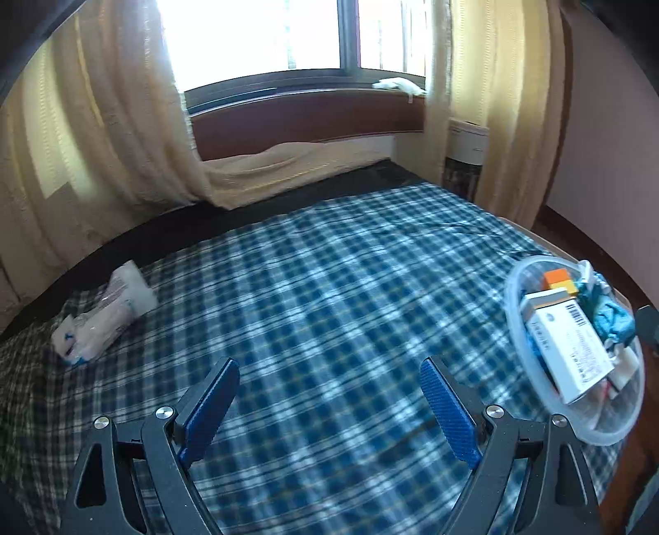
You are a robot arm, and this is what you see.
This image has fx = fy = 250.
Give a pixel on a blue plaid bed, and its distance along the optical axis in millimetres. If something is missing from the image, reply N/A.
(321, 296), 236 millimeters
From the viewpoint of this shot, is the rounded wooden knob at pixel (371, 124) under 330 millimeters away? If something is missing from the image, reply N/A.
N/A
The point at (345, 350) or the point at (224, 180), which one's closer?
the point at (345, 350)
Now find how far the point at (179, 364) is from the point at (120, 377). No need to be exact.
77 millimeters
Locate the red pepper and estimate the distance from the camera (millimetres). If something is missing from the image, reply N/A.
N/A
